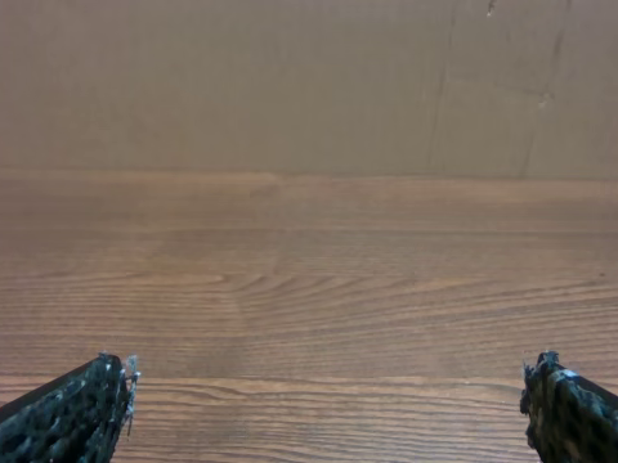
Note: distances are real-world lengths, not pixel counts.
d(the point at (122, 230), the point at (294, 67)): 0.296 m
depth difference (the point at (218, 54) farther than the point at (493, 250)): 0.106 m
depth order the point at (68, 161) vs the point at (371, 389) - farther: the point at (68, 161)
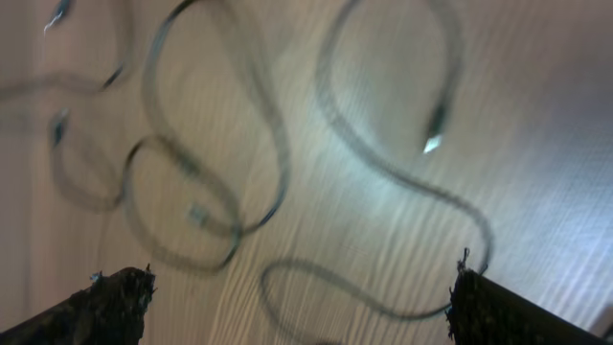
d(the point at (521, 126), the point at (407, 90)): 0.100 m
depth order the point at (167, 268) vs the point at (407, 90) - farther: the point at (167, 268)
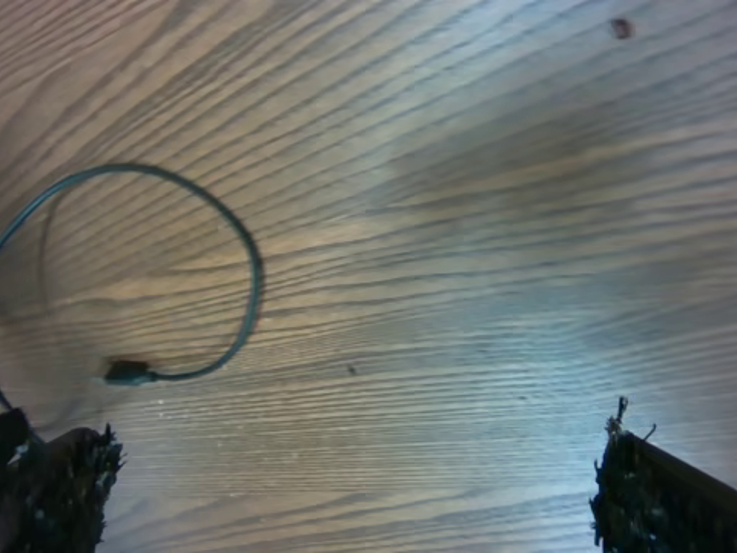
d(the point at (166, 516), the point at (69, 512)): 0.336 m
depth order the point at (544, 212) vs the point at (687, 49) - farther: the point at (544, 212)
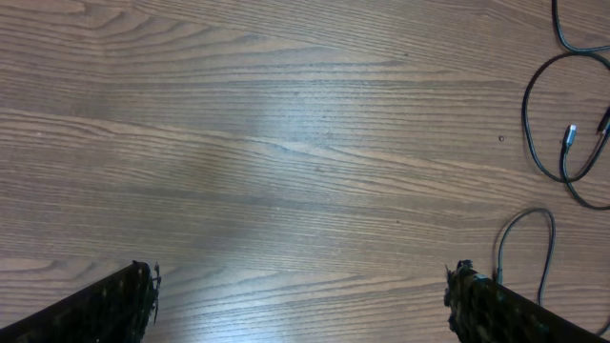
d(the point at (25, 155), the point at (160, 236)): 0.165 m
